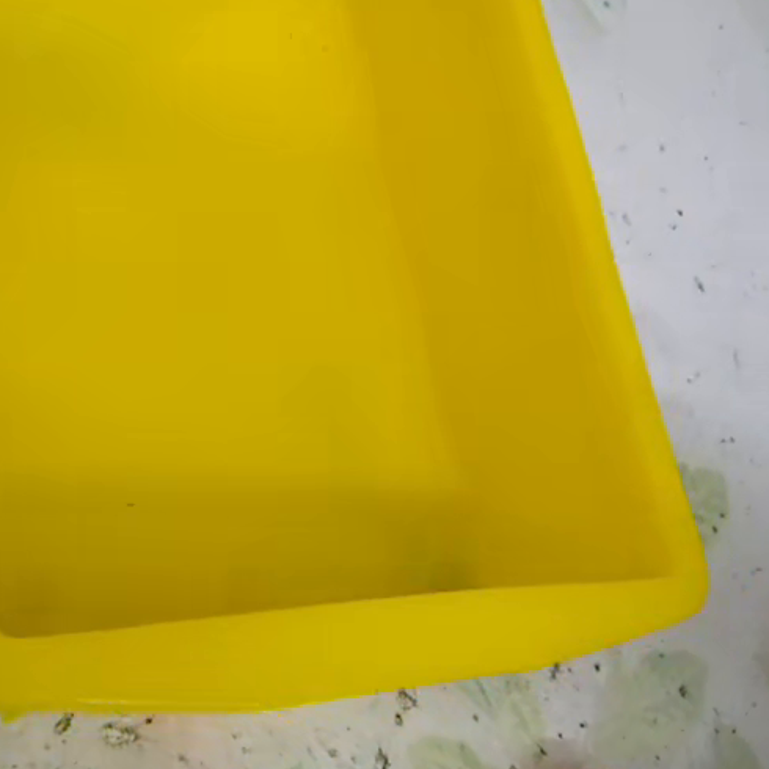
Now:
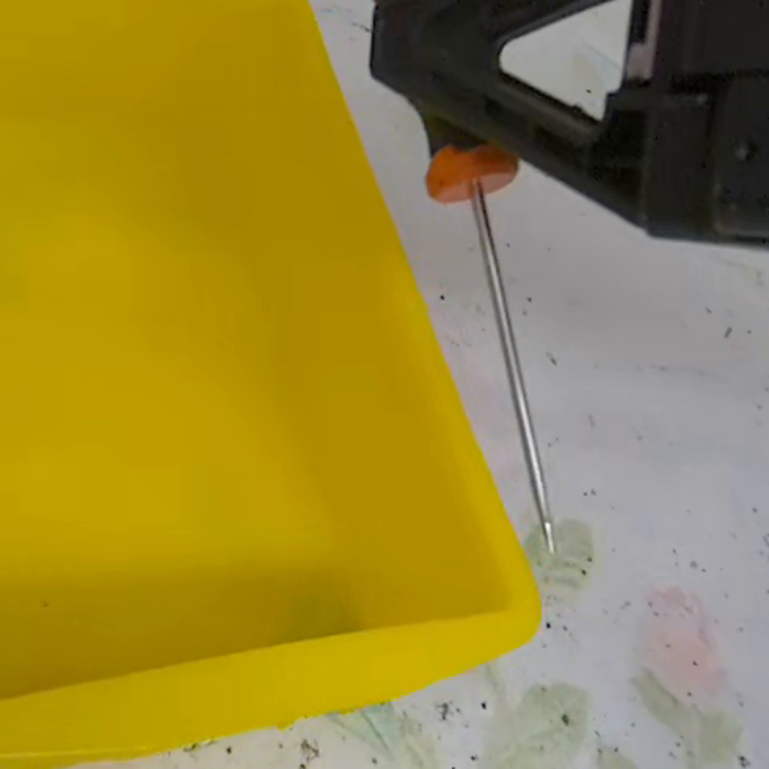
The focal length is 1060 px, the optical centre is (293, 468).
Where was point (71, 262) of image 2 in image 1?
[183, 110]
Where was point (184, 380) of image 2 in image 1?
[299, 262]
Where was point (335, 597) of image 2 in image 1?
[447, 528]
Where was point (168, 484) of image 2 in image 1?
[274, 379]
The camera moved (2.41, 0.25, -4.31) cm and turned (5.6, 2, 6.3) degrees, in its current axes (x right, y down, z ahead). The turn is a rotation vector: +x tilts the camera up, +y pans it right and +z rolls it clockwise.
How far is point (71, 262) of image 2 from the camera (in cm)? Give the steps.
In image 1: (183, 110)
Lens distortion: small, but non-square pixels can throw off triangulation
Depth by eye ≈ 36.9 cm
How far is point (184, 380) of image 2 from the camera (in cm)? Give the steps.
In image 1: (299, 262)
Lens distortion: small, but non-square pixels can throw off triangulation
Depth by eye ≈ 36.8 cm
